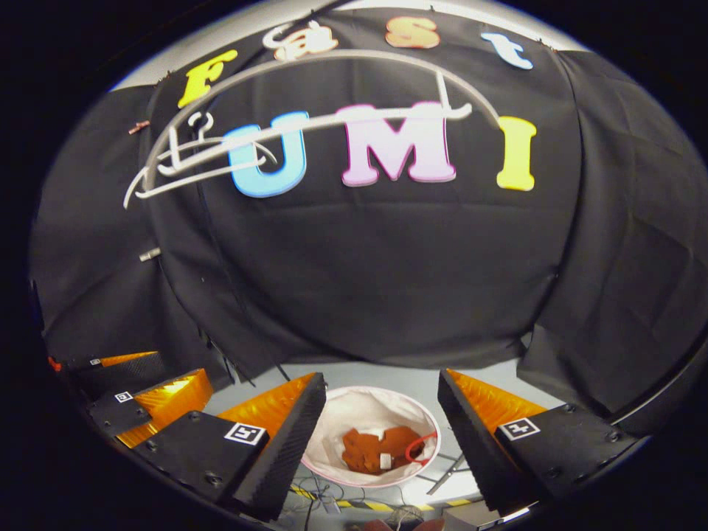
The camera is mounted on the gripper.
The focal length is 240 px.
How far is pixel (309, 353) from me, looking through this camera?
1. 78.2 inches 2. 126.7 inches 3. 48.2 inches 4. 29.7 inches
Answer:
3
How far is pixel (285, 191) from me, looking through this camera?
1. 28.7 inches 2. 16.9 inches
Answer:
1
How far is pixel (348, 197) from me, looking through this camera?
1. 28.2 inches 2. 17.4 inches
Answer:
1
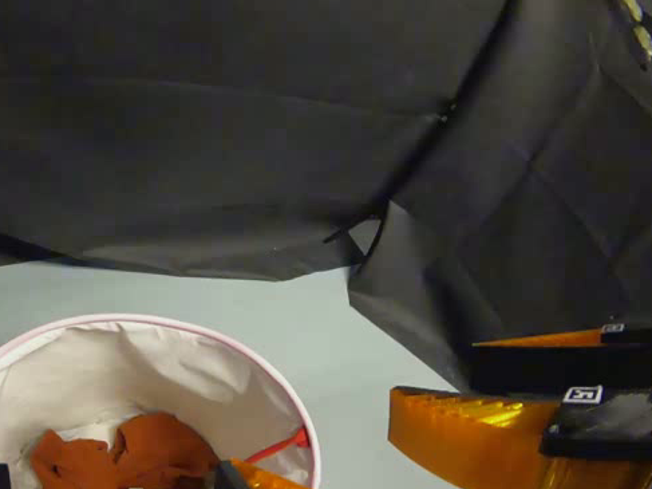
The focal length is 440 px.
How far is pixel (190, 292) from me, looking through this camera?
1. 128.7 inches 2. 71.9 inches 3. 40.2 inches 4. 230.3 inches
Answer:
3
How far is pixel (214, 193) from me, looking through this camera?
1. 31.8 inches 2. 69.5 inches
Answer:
1
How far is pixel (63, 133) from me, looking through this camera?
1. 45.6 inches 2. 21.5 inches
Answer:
2
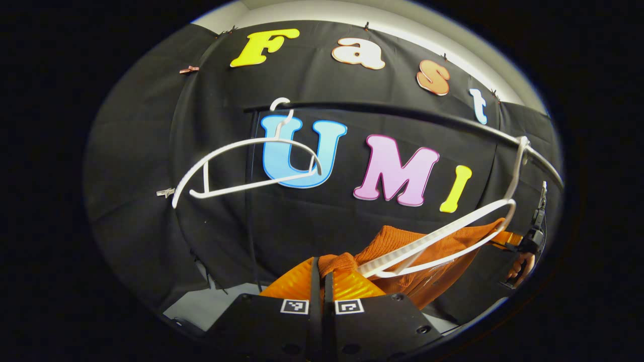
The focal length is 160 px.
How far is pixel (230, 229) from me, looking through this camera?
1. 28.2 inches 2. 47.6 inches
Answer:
1
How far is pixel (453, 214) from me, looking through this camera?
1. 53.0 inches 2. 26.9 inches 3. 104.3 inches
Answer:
2
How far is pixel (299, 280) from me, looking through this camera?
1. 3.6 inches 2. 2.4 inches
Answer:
1
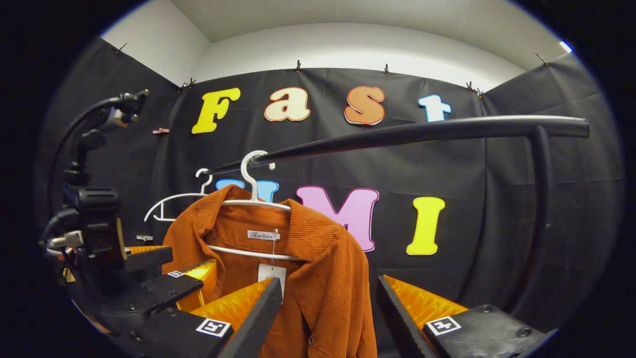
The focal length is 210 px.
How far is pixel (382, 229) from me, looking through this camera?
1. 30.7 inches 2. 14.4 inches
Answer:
1
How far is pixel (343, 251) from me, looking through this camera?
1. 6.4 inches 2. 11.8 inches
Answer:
2
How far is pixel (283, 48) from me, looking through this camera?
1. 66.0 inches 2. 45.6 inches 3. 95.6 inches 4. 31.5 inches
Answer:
2
